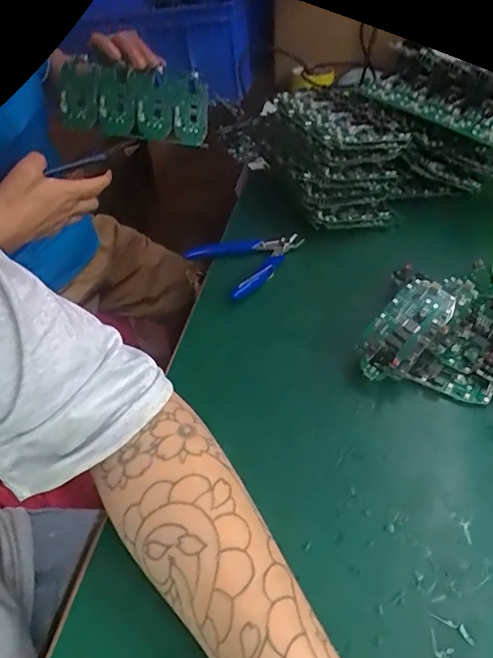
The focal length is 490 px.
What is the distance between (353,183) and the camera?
552 mm

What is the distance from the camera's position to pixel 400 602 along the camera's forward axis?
10.75 inches

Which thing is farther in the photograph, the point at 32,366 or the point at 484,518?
the point at 484,518

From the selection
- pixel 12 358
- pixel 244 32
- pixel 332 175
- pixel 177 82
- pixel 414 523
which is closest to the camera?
pixel 12 358

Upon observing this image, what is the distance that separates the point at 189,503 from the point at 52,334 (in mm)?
114

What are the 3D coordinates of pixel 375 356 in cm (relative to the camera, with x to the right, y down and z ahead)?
(10.1, 2.2, 38.4)

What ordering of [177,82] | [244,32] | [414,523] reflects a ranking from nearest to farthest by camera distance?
1. [414,523]
2. [177,82]
3. [244,32]

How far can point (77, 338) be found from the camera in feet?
0.883

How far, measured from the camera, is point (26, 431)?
26.6 centimetres

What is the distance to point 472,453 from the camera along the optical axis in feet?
1.121

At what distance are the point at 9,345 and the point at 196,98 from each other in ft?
1.740

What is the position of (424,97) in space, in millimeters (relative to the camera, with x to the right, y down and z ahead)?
(210, -273, 580)

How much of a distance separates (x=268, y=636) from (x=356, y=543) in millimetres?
100

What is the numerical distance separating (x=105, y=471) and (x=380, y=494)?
0.572ft

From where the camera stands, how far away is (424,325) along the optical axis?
15.19 inches

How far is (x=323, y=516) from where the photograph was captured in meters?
0.313

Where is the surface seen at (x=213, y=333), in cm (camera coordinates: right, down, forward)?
(-3.2, 0.4, 47.9)

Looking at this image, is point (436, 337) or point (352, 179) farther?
point (352, 179)

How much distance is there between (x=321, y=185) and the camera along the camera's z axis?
528mm

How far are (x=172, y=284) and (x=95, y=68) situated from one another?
393 mm

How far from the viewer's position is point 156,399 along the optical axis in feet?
0.949

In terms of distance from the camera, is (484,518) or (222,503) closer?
(222,503)

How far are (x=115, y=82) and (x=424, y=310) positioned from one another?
1.647 ft
